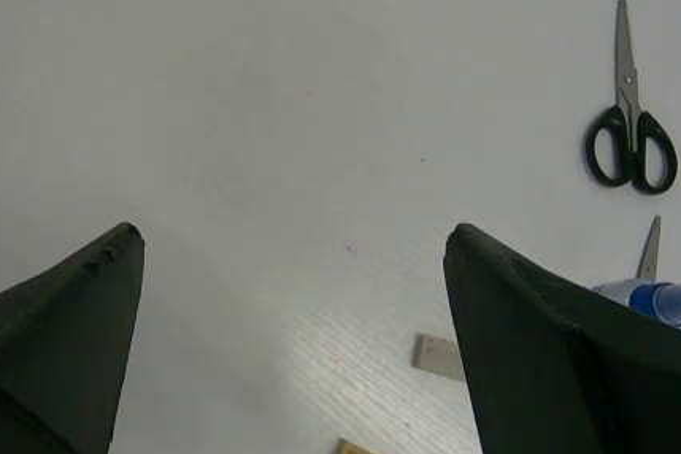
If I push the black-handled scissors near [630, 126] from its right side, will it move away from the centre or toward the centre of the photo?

toward the centre

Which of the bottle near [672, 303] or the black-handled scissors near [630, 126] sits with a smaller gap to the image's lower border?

the bottle

